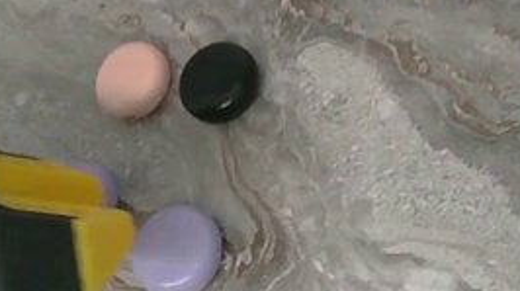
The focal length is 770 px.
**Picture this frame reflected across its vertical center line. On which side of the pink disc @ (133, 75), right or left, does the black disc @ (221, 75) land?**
left

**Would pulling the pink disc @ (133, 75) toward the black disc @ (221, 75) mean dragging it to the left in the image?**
no

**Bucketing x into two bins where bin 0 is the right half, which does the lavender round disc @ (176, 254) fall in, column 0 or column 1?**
column 1

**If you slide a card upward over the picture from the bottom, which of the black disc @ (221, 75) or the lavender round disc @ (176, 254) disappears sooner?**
the lavender round disc

